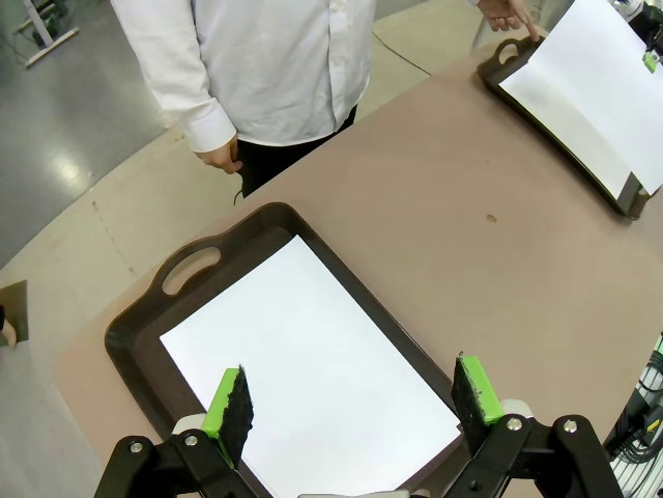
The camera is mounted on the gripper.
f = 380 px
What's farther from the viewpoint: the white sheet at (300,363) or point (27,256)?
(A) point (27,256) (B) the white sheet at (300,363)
(A)
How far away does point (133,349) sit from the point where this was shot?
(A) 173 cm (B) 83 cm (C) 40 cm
(C)
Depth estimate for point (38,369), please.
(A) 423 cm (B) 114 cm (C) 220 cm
(B)
